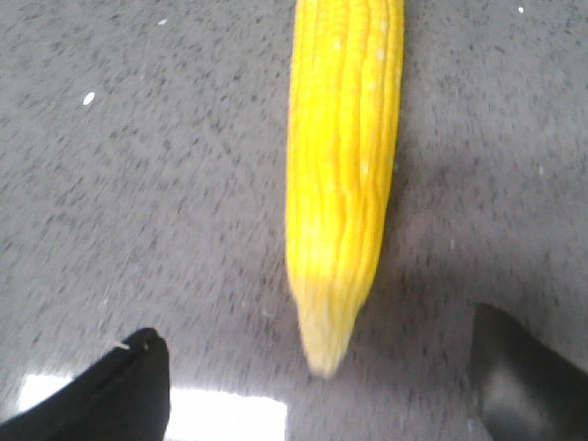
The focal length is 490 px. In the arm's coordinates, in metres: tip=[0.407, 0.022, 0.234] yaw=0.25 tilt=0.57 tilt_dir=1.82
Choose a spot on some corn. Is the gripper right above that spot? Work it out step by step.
Corn: pixel (347, 63)
Where the gripper would land: (326, 347)
Gap right in the picture ~ 0.012 m
Gap up in the picture ~ 0.118 m
Picture right, in the arm's axes = (cos(yaw), sin(yaw)) = (cos(0.25), sin(0.25)) = (0.969, 0.247)
Picture up, in the arm's axes = (-sin(yaw), cos(yaw)) = (-0.247, 0.969)
Move = gap right * picture right + gap up * picture up = 0.012 * (0.969, 0.247) + 0.118 * (-0.247, 0.969) = (-0.018, 0.117) m
Target = tip + move = (0.407, 0.022) + (-0.018, 0.117) = (0.389, 0.139) m
Length of the move = sqrt((-0.018)**2 + 0.117**2) = 0.118 m
Lined up (within 0.02 m)? 0.118 >= 0.02, so no
